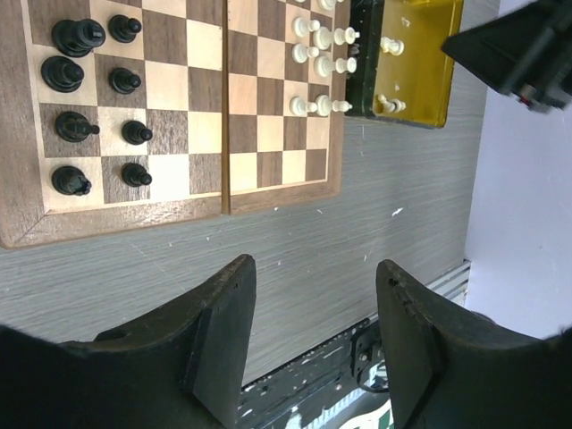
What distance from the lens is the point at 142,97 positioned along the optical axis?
26.2cm

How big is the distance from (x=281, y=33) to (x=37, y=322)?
0.924ft

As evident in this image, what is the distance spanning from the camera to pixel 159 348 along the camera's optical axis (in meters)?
0.06

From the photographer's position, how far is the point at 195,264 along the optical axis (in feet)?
1.14

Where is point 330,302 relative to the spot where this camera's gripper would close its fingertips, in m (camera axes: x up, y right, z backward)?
(-0.094, 0.046, -0.343)

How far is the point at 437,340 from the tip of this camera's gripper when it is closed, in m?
0.08

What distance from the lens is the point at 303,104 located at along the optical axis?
0.35 meters

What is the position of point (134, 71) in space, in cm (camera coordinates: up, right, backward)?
(9.2, -9.6, -25.5)

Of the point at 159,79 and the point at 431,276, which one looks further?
the point at 431,276

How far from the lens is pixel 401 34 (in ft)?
1.55

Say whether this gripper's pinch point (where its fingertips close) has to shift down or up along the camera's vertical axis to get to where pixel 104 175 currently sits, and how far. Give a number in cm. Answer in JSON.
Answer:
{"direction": "up", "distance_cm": 4.3}

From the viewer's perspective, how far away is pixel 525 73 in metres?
0.27

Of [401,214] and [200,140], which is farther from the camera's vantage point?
[401,214]

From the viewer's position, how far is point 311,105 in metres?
0.34

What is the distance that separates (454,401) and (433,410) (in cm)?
1.2

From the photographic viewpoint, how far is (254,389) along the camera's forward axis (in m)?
0.43

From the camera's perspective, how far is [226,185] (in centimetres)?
31.9

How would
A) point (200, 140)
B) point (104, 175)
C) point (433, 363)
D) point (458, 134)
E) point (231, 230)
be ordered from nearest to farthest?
point (433, 363), point (104, 175), point (200, 140), point (231, 230), point (458, 134)

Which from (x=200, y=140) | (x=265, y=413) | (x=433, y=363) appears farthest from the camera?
(x=265, y=413)

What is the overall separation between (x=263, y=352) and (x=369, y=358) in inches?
8.44

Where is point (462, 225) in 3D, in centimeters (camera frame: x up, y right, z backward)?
(-2.2, 35.1, -73.7)

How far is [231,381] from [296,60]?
0.964 feet

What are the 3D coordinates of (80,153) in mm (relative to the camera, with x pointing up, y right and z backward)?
(37, -124, -245)

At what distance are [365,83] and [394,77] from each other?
0.410 feet

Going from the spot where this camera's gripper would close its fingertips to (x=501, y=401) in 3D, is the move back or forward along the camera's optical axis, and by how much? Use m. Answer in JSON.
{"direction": "back", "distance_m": 0.101}

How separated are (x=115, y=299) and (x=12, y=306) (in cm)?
6.3

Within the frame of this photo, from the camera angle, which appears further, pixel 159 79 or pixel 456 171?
pixel 456 171
